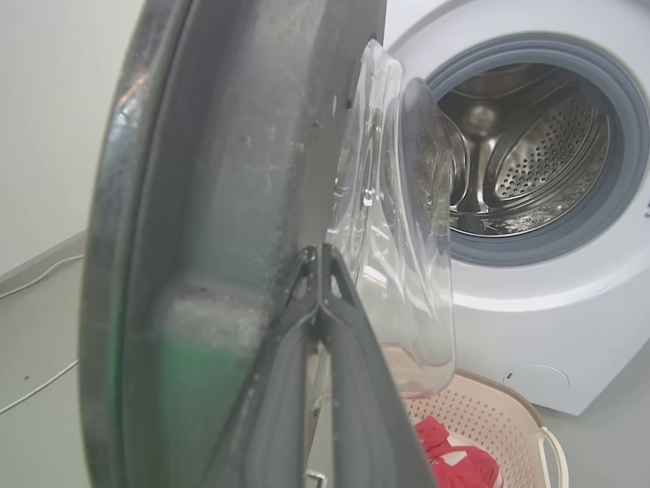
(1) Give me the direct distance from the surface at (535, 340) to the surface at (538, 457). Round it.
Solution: I'd say 19 centimeters.
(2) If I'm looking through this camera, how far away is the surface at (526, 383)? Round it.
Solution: Approximately 65 centimeters.
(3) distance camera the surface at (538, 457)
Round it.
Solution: About 49 centimeters.
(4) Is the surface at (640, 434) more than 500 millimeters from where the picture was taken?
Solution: yes
